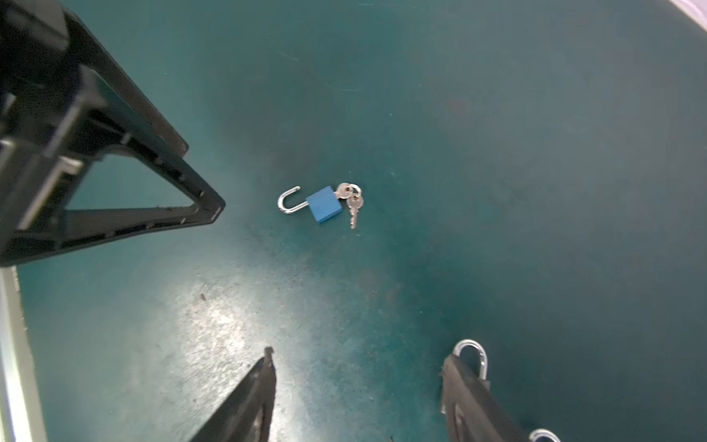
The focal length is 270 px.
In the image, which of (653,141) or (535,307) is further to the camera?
(653,141)

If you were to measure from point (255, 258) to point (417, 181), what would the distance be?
0.158 m

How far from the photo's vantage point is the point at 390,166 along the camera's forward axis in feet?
0.838

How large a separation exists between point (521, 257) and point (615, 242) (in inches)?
3.33

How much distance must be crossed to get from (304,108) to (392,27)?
138 millimetres

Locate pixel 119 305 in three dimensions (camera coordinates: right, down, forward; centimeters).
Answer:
(-19.4, 6.5, 22.9)

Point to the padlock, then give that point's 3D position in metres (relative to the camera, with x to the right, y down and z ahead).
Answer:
[323, 205], at (-0.025, -0.013, 0.237)

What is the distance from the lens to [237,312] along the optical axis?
0.736 ft

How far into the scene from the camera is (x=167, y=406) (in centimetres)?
20.8

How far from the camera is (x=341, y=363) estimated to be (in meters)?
0.212

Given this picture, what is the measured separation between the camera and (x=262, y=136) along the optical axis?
0.268 meters

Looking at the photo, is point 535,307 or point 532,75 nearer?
point 535,307

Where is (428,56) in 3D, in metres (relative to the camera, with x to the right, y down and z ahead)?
(0.081, -0.167, 0.289)

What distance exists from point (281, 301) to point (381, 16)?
307 millimetres

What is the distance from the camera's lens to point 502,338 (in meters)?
0.213

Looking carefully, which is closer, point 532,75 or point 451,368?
point 451,368

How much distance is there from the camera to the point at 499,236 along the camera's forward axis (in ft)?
0.771

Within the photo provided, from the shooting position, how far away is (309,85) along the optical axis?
11.13 inches
